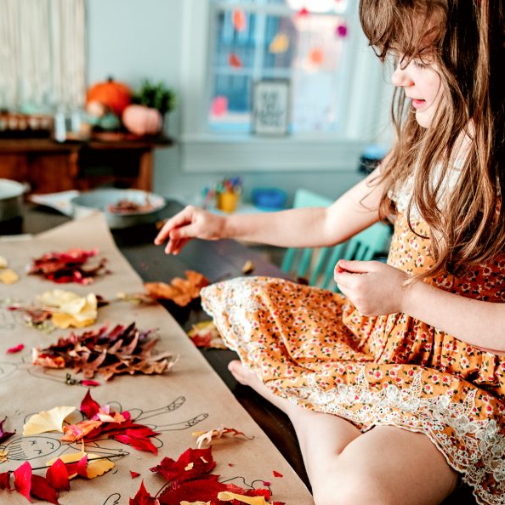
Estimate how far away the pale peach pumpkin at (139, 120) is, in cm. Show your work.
Endpoints: (121, 120), (162, 120)
Physical size ≈ 19.5 cm
Apparent size = 162 - 121 = 41 px
Focal length ≈ 610 px
Distance = focal length · physical size / apparent size = 610 · 19.5 / 41 = 290.1 cm
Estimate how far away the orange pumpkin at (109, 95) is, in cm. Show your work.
Endpoints: (85, 97), (132, 97)
Physical size ≈ 22.8 cm
Apparent size = 132 - 85 = 47 px
Distance = focal length · physical size / apparent size = 610 · 22.8 / 47 = 295.9 cm
